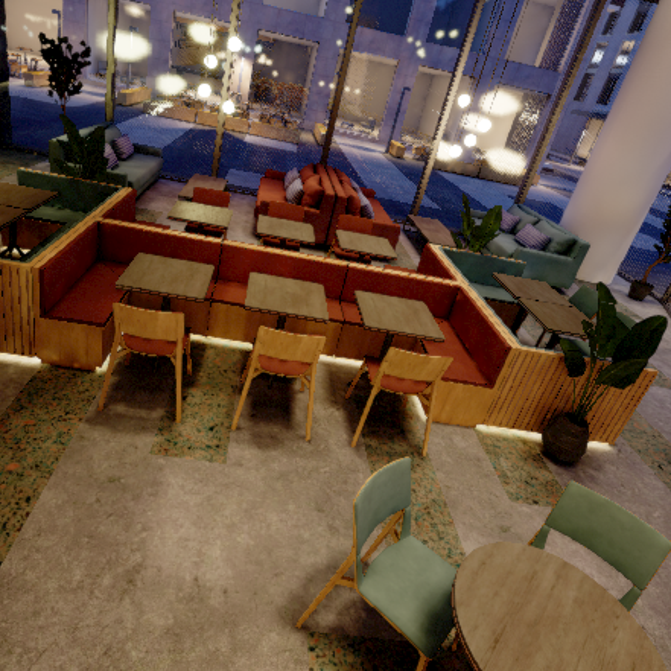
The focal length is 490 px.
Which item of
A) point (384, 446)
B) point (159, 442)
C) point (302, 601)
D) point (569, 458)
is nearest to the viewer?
point (302, 601)

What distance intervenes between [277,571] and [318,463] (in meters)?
0.88

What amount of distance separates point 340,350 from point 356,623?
7.99ft

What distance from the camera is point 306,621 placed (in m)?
2.50

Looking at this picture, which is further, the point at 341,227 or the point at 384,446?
the point at 341,227

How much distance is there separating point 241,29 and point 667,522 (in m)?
24.8

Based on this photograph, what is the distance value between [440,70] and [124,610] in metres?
27.0

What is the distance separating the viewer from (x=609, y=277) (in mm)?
9095

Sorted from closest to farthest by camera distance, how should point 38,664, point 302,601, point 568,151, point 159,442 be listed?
point 38,664, point 302,601, point 159,442, point 568,151

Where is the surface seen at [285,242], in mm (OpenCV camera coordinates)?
(-585, -1064, 5426)

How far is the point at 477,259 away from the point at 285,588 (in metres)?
4.57

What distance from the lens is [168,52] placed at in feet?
71.7

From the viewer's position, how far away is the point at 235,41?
6578 mm

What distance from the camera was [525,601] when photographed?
2007mm

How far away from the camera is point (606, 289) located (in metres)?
3.84

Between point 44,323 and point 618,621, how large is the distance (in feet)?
12.1

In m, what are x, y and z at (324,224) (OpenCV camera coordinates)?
(-0.18, -1.66, 7.10)

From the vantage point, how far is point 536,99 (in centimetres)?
2864

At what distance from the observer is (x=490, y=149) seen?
33.7 metres

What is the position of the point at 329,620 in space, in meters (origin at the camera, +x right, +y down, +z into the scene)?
(-0.04, 1.41, 2.54)

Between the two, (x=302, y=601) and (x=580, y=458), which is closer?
(x=302, y=601)

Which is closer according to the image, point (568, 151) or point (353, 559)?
point (353, 559)

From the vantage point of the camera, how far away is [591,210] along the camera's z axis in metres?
8.62
